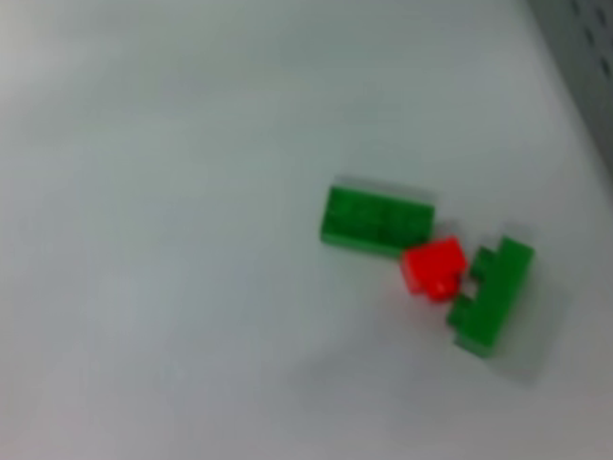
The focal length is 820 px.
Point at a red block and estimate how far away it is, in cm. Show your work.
Position in the image: (432, 268)
Edge pixels: (406, 281), (466, 264)
Size in pixels = √((466 − 406)² + (281 − 264)²) = 62 px
Real size ≈ 1.7 cm
Depth = focal length × real size / size in pixels = 820 × 1.7 / 62 = 22.5 cm
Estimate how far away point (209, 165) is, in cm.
26.4
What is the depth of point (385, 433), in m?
0.228
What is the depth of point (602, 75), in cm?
22.2
